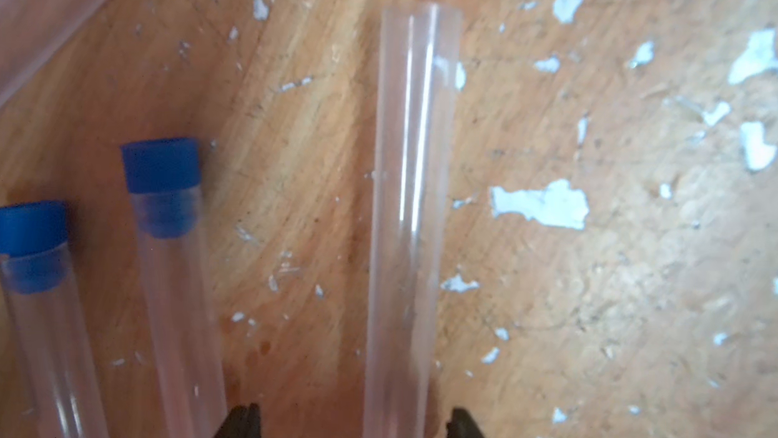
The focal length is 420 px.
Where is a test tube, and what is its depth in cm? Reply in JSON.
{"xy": [419, 32], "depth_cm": 8.8}
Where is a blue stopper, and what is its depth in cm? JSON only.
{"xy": [27, 227], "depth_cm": 10.1}
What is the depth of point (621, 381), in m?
0.09
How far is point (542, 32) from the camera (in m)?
0.08
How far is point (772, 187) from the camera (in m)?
0.08
